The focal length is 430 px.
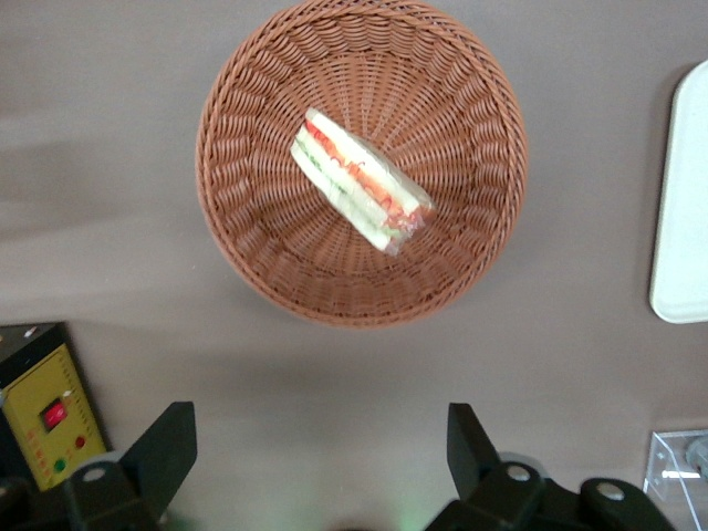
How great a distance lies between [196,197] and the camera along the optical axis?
0.446 metres

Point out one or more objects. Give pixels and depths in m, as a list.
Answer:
- basket (256, 254): 0.428 m

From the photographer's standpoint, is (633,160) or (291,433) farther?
(291,433)

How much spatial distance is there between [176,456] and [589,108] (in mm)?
442

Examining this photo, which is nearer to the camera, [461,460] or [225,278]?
[461,460]

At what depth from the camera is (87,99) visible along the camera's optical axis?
1.359 feet

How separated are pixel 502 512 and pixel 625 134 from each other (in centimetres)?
43.7

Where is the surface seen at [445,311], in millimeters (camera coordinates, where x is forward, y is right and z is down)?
(484, 99, 45)

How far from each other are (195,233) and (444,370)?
324 mm

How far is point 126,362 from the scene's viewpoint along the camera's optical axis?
0.521 meters

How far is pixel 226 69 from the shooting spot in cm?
35.0

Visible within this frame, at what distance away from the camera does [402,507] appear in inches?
23.31

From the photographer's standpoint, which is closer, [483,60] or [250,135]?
[483,60]

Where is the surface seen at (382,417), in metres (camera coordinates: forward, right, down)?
(0.539, 0.032, 0.184)

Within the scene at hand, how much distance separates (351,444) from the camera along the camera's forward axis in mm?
556

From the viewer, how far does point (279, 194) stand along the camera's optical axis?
42.9cm

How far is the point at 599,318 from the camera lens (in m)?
0.481

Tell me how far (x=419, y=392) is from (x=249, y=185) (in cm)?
31.2
